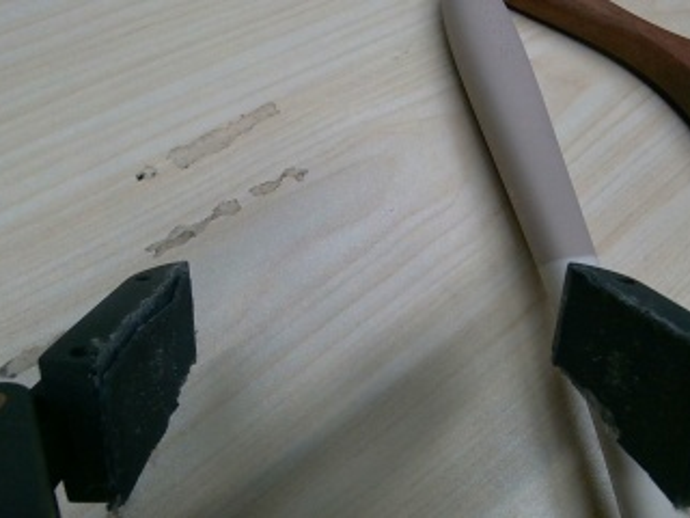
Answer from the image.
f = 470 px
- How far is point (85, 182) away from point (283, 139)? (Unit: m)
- 0.061 m
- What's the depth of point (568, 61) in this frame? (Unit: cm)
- 17.8 cm
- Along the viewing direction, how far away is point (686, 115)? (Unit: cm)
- 17.2 cm
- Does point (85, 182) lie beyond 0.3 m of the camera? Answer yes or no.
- no
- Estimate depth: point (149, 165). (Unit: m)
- 0.140 m
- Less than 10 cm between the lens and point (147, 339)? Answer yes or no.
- yes
